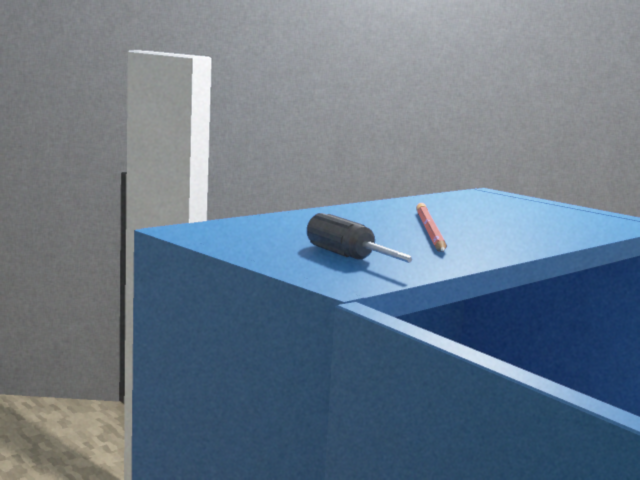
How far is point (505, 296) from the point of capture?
0.861 meters

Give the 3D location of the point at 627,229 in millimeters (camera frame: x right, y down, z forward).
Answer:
(241, -8, 719)

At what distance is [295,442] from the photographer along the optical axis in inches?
20.42

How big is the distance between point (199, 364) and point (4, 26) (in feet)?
10.009

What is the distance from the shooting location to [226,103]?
335.0 centimetres

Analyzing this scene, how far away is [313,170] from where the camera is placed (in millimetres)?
3396

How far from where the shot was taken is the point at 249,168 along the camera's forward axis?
3.400m

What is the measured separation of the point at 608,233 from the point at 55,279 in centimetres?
307.4

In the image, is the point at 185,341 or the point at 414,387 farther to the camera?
the point at 185,341

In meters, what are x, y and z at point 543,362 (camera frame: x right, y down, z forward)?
(0.204, 0.112, 0.838)

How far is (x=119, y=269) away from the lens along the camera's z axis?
3.496m

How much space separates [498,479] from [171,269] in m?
0.275

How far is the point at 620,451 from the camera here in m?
0.342

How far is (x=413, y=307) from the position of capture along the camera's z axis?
1.703 ft

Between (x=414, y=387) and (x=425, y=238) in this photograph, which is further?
(x=425, y=238)

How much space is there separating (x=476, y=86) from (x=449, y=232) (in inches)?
108.00
